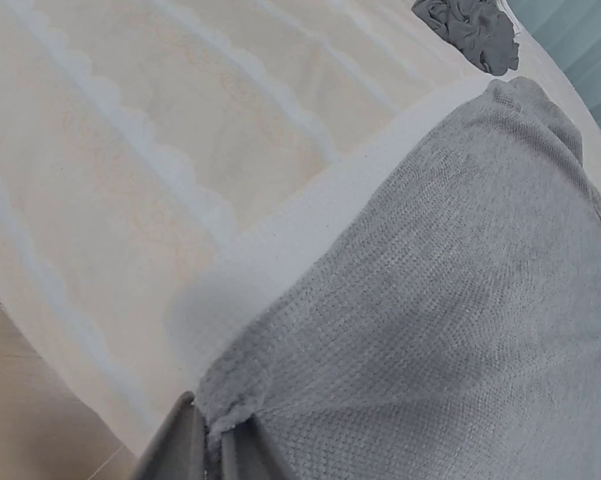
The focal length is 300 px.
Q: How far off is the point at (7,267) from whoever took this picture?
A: 10 cm
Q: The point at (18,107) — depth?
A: 10 cm
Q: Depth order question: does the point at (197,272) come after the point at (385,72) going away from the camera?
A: no
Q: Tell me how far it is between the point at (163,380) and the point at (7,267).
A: 10 cm
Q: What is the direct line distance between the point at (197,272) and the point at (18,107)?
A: 13 cm
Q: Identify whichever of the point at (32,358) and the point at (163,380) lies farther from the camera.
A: the point at (32,358)
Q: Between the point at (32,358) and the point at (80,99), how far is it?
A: 49 cm
